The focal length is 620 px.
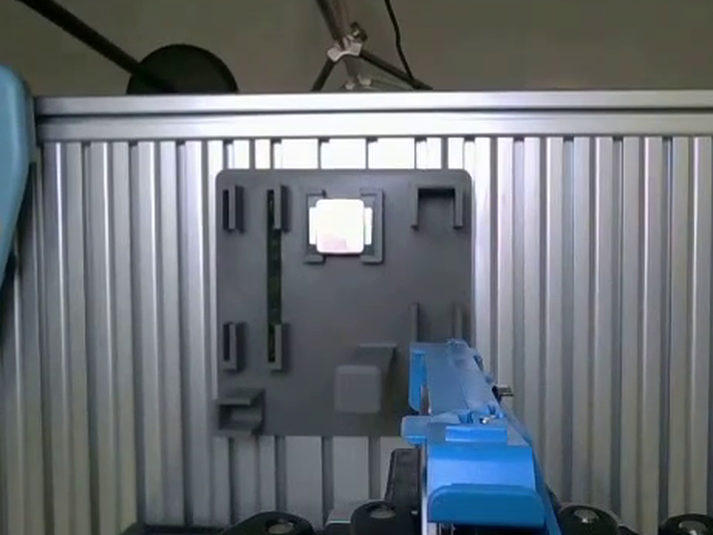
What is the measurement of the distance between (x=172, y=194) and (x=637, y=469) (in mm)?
441

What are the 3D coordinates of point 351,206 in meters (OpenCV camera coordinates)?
(-0.003, -0.047, 0.480)

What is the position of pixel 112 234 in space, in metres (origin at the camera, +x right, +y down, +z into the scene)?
(-0.199, -0.027, 0.518)

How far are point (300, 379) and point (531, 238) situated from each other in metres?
0.217

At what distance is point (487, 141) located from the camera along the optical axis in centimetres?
49.1

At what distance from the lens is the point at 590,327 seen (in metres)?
0.480

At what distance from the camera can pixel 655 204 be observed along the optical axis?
0.478m

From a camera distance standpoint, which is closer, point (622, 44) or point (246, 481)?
point (246, 481)

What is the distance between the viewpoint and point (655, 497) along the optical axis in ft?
1.554

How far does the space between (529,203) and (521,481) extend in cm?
40.5

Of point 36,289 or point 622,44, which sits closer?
point 36,289

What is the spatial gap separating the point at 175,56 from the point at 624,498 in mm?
1194

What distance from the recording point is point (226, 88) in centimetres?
129.8

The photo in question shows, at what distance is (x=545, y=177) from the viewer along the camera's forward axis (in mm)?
487

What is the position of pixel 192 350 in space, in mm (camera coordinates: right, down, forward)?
(-133, 68, 510)

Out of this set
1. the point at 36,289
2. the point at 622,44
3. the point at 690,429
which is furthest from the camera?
the point at 622,44

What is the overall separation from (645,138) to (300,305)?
12.19 inches

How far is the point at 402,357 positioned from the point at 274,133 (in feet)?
0.684

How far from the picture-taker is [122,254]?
517mm

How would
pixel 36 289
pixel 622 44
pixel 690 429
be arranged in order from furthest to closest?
1. pixel 622 44
2. pixel 36 289
3. pixel 690 429

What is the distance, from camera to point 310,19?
1.313 m

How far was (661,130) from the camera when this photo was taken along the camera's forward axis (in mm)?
479

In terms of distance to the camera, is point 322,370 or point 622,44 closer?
point 322,370
